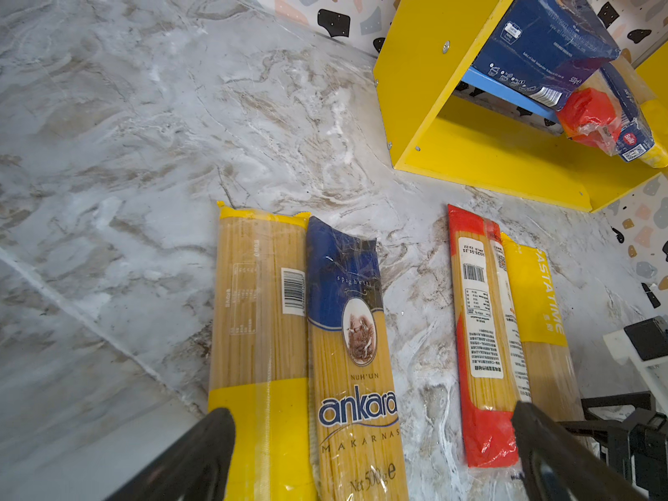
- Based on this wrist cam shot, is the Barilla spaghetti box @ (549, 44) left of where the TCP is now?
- no
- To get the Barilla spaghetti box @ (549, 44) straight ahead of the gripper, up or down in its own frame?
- up
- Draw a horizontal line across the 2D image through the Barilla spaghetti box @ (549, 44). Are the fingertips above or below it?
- below
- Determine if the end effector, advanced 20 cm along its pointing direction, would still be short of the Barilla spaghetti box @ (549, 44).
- yes
